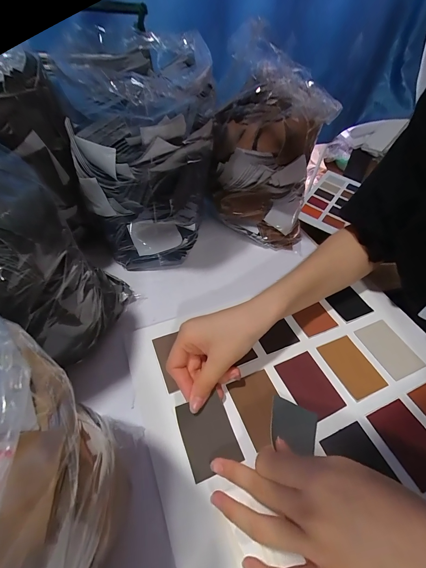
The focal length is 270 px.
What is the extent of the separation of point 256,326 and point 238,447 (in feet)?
0.37

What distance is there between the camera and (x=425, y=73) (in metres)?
1.56

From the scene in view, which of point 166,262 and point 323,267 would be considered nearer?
point 323,267

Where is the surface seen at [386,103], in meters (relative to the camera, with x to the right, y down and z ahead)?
(1.008, -1.054, 1.557)

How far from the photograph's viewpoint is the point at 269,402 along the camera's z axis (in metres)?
0.28

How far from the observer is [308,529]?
0.573 ft

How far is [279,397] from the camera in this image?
27.7 centimetres

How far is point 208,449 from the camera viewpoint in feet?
0.81

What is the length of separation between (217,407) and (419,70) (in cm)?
220.6

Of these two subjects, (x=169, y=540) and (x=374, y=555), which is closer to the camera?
(x=374, y=555)

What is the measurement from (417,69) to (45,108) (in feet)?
6.95

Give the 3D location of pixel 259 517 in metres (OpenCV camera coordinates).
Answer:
(0.033, 0.167, 0.191)

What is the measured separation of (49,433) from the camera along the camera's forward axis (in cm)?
9.8

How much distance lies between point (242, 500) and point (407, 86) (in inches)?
85.00

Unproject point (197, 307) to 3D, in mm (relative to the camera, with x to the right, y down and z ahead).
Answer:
(-21, 31, 363)

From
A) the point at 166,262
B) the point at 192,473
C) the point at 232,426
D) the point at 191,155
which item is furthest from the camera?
the point at 166,262

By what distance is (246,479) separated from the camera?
8.48 inches

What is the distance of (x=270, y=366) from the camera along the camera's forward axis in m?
0.30

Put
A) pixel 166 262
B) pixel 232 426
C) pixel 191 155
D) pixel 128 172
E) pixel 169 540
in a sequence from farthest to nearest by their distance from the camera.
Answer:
pixel 166 262 → pixel 191 155 → pixel 128 172 → pixel 232 426 → pixel 169 540

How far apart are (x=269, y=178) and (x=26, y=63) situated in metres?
0.29

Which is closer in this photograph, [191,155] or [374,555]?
[374,555]

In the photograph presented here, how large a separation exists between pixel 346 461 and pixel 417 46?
2202mm

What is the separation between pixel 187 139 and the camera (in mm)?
303
